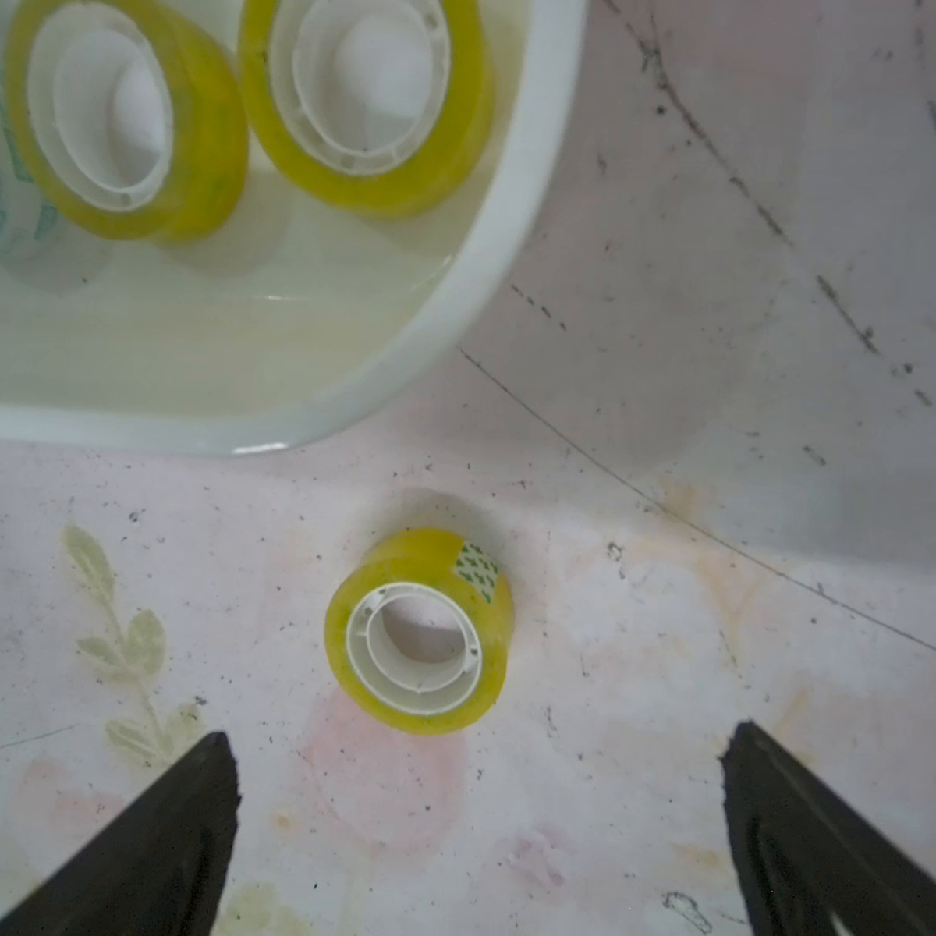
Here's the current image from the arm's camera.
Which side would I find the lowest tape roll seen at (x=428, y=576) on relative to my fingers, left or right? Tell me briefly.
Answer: Left, as far as I can tell.
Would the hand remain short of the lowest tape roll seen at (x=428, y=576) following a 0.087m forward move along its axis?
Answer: No.
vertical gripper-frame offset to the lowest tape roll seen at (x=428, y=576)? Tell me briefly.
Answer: Roughly 0.007m up.
